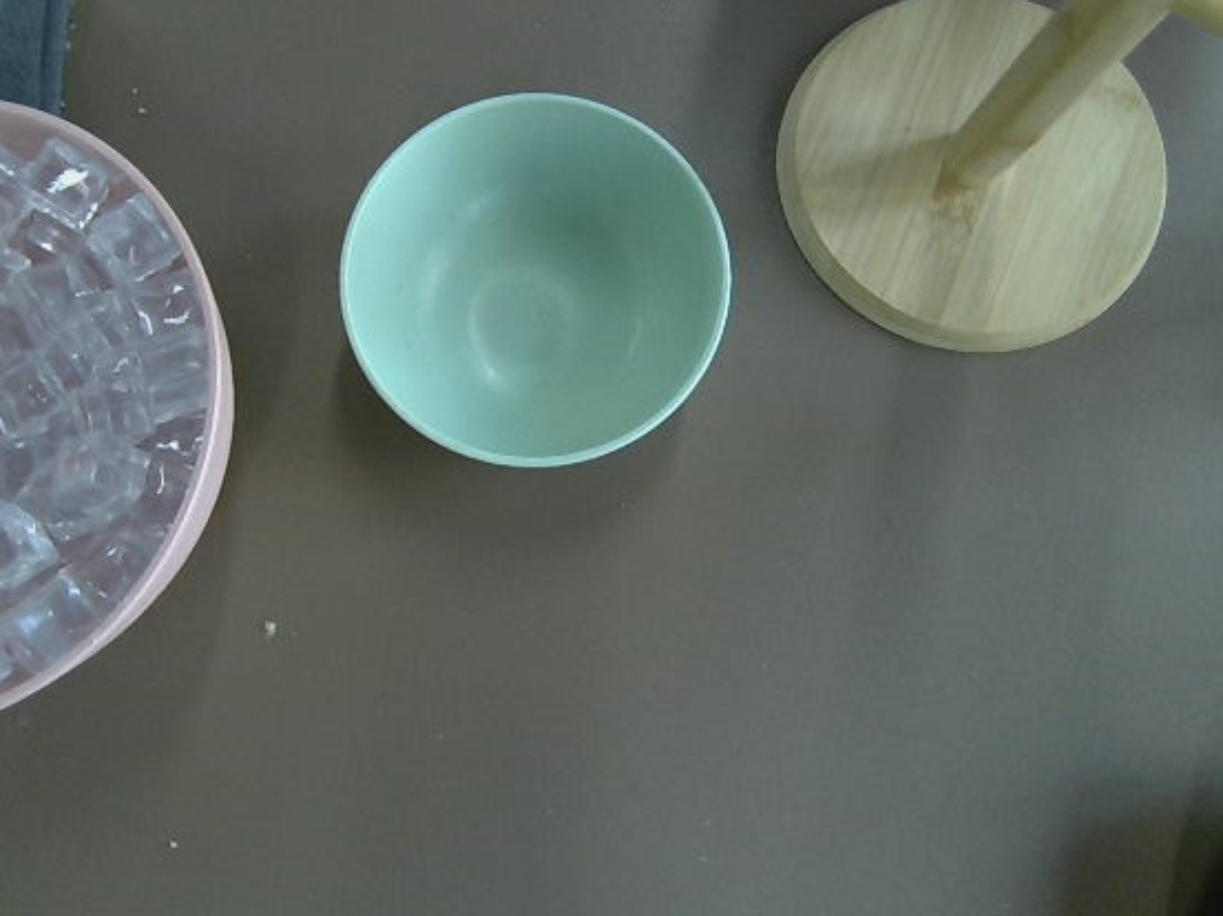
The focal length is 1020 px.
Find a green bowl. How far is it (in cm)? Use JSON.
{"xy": [538, 273], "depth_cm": 39.7}
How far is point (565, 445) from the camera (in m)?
0.35
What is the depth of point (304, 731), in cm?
37.7
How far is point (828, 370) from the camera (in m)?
0.40
